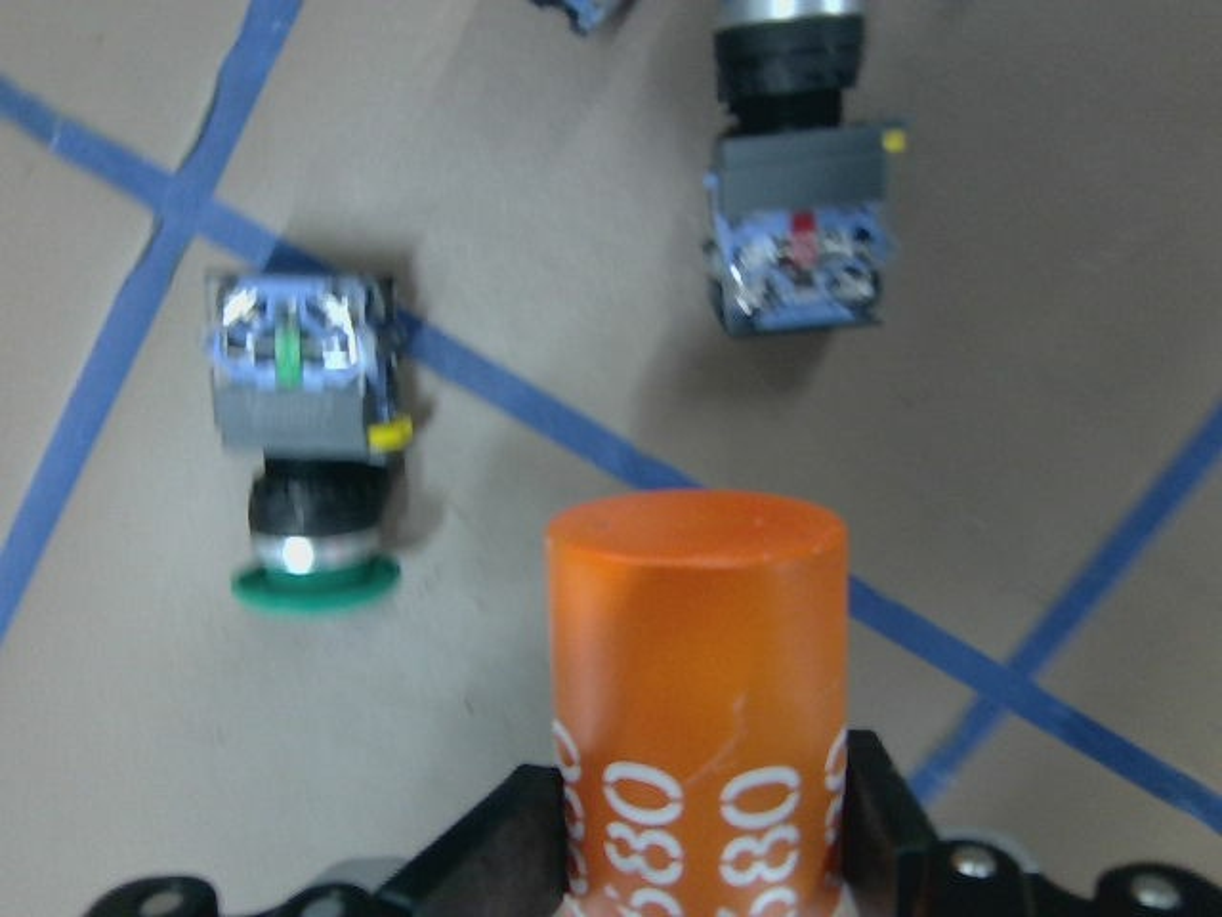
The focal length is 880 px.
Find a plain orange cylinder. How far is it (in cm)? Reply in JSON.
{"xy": [701, 600], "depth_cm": 12.1}
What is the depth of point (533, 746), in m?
0.252
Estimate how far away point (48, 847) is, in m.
0.266
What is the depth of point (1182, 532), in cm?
23.2
